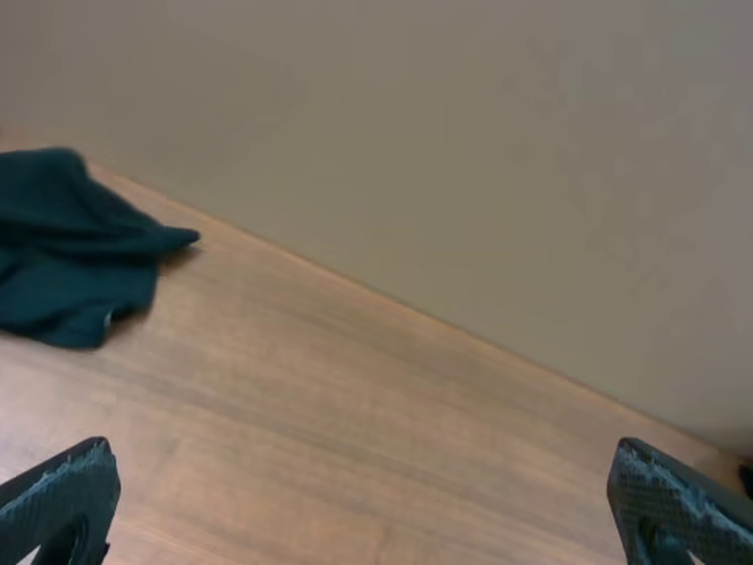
Q: Left or right: where is the black garment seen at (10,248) relative to the jaws?
A: left
Q: Depth to the black garment, please. Roughly is fine.
A: 39 cm
